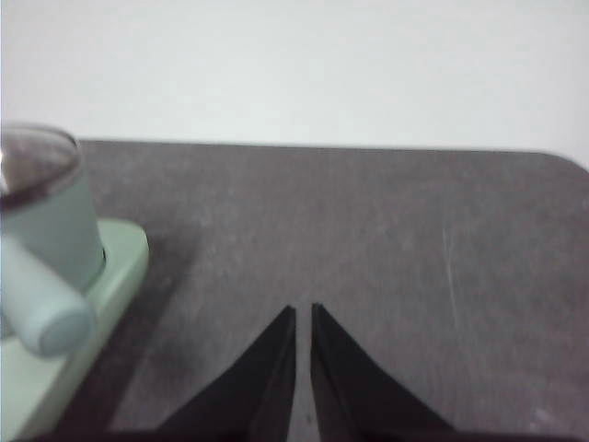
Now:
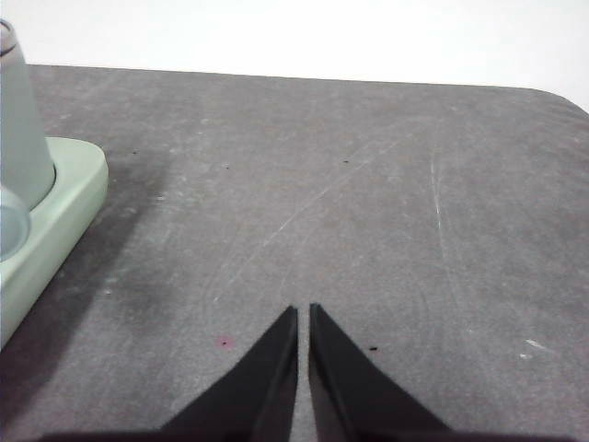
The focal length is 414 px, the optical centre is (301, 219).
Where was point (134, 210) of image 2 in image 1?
[170, 282]
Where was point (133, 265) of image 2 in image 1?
[170, 336]
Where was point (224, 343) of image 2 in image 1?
hidden
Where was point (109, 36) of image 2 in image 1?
[147, 114]
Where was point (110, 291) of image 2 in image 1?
[149, 362]
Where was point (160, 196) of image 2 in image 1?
[193, 268]
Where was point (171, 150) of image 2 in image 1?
[202, 222]
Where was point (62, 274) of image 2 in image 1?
[107, 347]
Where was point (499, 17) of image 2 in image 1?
[503, 90]
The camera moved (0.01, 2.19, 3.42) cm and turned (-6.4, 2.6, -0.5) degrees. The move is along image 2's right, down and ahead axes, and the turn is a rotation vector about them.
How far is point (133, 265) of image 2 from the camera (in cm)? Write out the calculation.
Match in image 1: (170, 336)
Lens distortion: small
Without the rotation = (170, 336) rotated by (6.4, -2.6, 0.5) degrees = (152, 288)
Shift in y = 288 - 265 = 23 px
Pixels from centre = 288 - 219 = 69 px
Depth = (focal length * move down - pixels from centre * move ahead) / shift = (414 * 2.19 - 69 * 3.42) / 23 = (906.66 - 235.98) / 23 = 670.68 / 23 = 29.2 cm
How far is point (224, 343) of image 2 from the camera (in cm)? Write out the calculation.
Match in image 1: hidden, so can't triangulate
Estimated depth: about 24.8 cm
